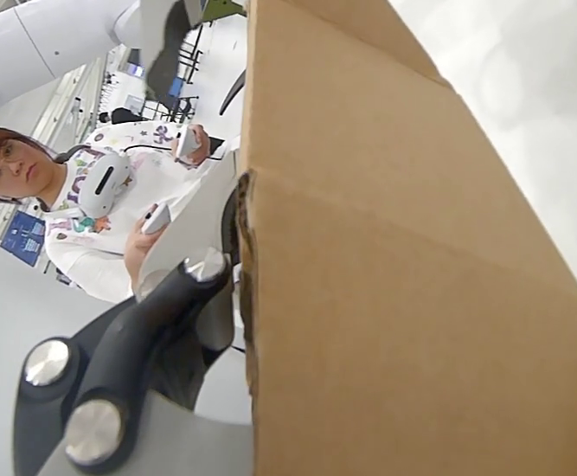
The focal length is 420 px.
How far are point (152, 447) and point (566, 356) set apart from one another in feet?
0.241

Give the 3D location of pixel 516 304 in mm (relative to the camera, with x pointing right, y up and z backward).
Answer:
(42, -12, -80)

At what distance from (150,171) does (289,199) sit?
3.229 feet

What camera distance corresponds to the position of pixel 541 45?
0.263 metres

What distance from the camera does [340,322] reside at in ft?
0.200

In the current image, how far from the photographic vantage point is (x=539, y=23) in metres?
0.265

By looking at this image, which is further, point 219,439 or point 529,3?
point 529,3

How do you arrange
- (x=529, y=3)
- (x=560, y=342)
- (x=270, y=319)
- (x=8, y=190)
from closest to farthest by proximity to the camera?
1. (x=270, y=319)
2. (x=560, y=342)
3. (x=529, y=3)
4. (x=8, y=190)

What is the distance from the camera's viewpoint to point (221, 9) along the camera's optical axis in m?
0.943

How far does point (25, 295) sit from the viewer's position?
0.411m

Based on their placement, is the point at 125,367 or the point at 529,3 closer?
the point at 125,367

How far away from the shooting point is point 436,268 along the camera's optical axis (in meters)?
0.074

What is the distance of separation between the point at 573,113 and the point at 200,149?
2.679 ft

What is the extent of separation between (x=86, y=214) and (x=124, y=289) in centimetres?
19.0

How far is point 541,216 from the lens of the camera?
25.4cm

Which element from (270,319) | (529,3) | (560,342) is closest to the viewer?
(270,319)

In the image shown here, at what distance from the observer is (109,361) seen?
7.0 cm

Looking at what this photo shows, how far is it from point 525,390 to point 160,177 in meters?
0.982

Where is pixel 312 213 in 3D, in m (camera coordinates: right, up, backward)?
(0.003, 0.004, -0.066)

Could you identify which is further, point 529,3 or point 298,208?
point 529,3

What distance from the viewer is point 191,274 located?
8.2 cm

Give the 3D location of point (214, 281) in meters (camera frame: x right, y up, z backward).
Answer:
(-0.014, -0.008, -0.081)
